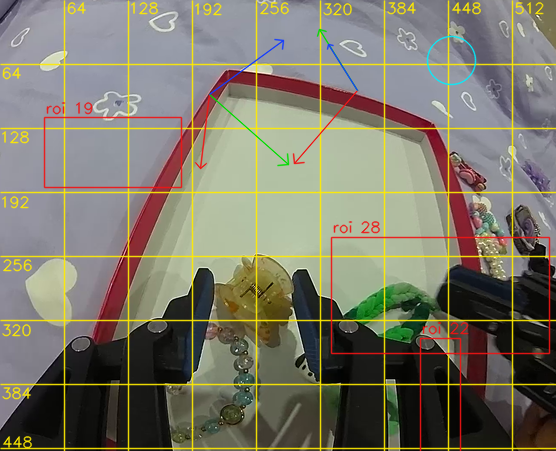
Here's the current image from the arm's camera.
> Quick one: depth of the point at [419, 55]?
0.319 metres
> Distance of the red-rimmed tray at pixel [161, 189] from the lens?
0.138 metres
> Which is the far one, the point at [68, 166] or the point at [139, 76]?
The point at [139, 76]
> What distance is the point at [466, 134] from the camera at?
0.271 metres
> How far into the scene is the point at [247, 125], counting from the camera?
0.205 metres
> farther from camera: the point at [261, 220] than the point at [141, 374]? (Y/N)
Y
